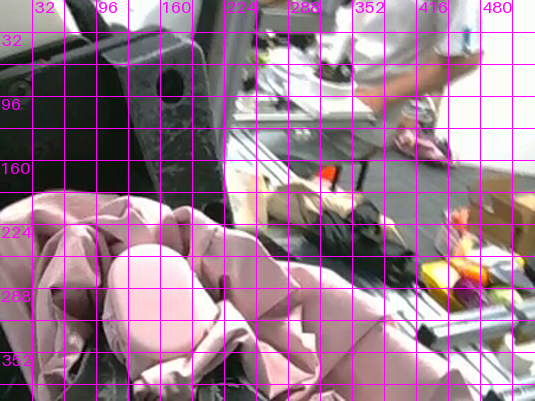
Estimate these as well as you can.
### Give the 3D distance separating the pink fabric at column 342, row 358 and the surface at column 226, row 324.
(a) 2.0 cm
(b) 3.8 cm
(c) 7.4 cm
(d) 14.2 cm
b

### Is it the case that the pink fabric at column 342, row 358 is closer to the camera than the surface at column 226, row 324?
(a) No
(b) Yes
a

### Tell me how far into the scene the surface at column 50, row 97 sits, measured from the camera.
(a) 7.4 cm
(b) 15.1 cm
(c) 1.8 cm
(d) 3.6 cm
b

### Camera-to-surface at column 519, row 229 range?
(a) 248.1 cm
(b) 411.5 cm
a

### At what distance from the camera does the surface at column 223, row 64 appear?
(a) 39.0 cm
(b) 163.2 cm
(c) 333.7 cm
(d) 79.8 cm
d

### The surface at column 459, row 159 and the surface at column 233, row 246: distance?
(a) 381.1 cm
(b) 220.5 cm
a

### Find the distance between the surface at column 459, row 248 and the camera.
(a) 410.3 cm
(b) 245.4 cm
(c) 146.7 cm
b

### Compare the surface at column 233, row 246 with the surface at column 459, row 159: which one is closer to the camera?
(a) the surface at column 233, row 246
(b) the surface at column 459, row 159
a

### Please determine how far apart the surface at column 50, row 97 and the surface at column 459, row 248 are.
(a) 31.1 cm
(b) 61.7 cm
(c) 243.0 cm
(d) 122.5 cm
c

